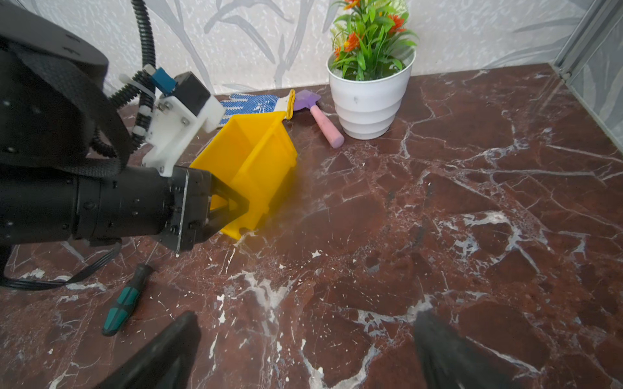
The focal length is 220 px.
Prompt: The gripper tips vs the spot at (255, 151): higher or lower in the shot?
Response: lower

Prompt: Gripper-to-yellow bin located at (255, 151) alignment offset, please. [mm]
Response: 71 to the left, 4 up

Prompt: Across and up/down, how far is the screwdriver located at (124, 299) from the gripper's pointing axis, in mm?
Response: 245 to the left, 159 down

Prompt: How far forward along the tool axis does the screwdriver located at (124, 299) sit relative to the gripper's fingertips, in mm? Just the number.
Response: 140

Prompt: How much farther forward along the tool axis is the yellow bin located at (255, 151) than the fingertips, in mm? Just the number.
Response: 233

